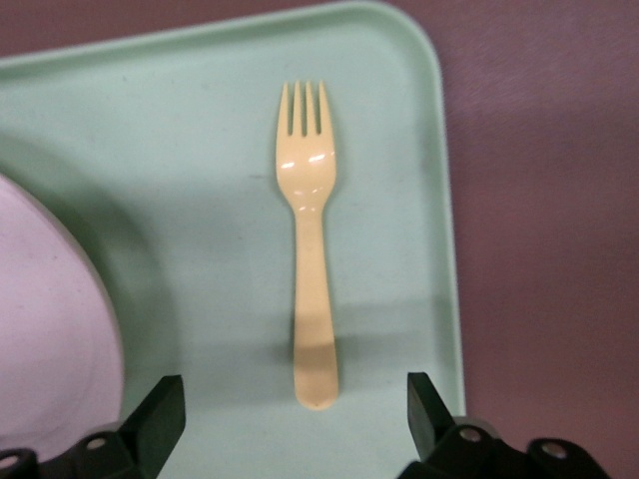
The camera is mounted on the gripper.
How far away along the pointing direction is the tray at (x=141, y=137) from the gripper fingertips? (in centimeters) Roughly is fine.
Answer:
Roughly 2 centimeters ahead of the tips.
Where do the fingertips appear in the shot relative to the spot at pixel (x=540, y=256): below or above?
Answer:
In the shot, the fingertips are below the spot at pixel (x=540, y=256).
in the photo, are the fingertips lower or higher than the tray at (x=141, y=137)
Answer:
In the photo, the fingertips appear lower than the tray at (x=141, y=137).
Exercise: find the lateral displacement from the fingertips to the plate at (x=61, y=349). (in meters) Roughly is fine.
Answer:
Best guess: 0.12 meters left.
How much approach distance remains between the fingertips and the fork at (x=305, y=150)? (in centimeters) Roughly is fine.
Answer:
About 1 centimeter.
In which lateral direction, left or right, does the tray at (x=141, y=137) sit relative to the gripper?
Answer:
For the tray at (x=141, y=137), it's left.
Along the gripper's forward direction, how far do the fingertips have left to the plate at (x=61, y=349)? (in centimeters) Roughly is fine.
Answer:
3 centimeters forward.
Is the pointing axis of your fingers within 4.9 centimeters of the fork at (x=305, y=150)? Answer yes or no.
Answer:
No.
